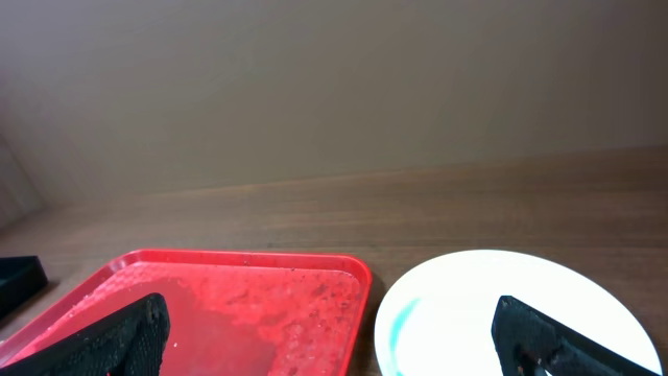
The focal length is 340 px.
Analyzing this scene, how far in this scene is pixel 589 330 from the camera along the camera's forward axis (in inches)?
10.18

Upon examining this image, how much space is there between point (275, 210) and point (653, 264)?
1.572 feet

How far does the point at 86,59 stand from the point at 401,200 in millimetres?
674

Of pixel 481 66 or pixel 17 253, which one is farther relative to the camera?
pixel 17 253

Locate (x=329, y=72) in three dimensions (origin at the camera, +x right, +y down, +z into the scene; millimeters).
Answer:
(-3, -192, 570)

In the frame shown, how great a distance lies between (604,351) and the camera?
0.207 ft

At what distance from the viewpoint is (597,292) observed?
0.27 m

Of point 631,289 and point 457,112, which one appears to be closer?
point 631,289

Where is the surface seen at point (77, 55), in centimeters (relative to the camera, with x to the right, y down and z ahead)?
(-50.6, -26.1, 67.0)

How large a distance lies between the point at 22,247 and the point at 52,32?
16.98 inches

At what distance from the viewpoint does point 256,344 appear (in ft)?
1.06

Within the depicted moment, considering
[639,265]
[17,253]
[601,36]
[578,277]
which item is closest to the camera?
[578,277]

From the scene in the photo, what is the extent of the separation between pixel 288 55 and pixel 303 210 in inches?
10.32

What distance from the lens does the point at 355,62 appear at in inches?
21.74

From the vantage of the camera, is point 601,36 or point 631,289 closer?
point 631,289

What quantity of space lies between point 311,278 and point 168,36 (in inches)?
20.10

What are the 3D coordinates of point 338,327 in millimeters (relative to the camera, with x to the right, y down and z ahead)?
(7, 134, 322)

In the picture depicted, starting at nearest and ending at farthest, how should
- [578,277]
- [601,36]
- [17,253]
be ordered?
[578,277]
[601,36]
[17,253]

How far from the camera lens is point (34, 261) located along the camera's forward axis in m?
0.51

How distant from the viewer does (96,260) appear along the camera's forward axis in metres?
0.56

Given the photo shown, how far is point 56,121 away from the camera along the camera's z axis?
0.76m

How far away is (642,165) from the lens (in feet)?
1.51

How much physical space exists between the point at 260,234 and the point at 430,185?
27.8 centimetres
